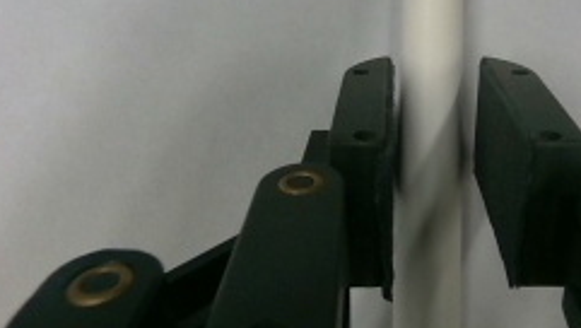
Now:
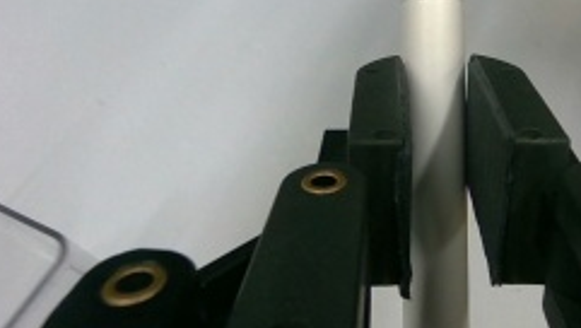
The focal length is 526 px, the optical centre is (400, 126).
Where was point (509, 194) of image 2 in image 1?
on the gripper
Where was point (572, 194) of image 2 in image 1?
on the gripper
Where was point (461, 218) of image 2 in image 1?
on the gripper
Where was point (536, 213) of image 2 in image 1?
on the gripper
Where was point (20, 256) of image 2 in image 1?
out of view
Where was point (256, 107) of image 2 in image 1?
out of view
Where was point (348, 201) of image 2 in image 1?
on the gripper
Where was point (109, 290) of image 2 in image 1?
on the gripper
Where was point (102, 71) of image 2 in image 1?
out of view
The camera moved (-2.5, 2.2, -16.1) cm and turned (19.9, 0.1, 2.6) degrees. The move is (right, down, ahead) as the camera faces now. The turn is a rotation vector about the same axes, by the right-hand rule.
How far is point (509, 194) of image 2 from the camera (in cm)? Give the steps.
In image 1: it moves with the camera, so can't triangulate
Depth by eye ≈ 7.6 cm
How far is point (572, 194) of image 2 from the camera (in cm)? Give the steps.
In image 1: it moves with the camera, so can't triangulate
Depth by eye ≈ 6.8 cm
